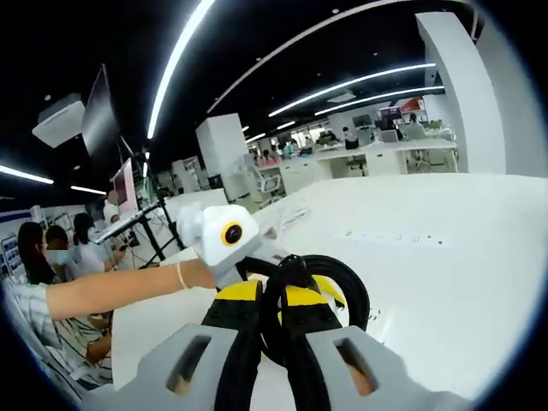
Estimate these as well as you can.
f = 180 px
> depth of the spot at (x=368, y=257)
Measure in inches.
11.9 inches.
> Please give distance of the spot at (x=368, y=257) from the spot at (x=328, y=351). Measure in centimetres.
30.7 centimetres.
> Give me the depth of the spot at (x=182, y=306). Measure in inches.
12.3 inches.
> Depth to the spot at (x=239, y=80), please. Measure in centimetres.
290.9 centimetres.
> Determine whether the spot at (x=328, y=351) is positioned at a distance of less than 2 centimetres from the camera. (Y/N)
N.
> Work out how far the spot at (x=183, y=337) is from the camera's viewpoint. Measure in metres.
0.053 metres.
